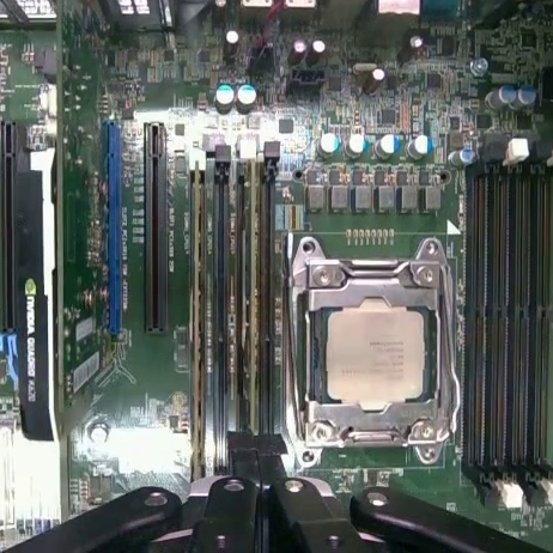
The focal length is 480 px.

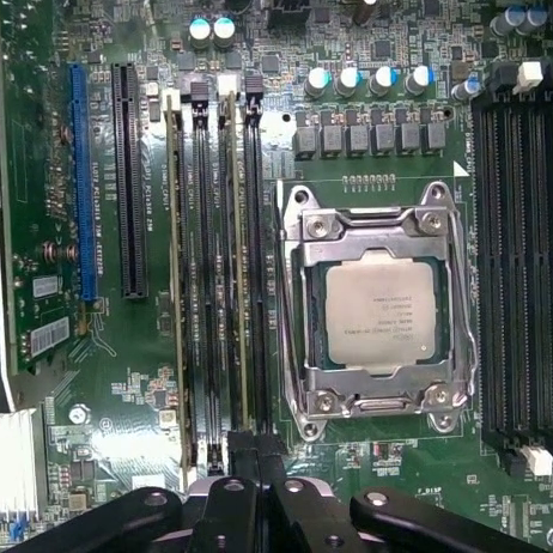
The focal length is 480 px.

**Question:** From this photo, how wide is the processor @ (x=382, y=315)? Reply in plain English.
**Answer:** The real width of the processor @ (x=382, y=315) is roughly 4.4 cm.

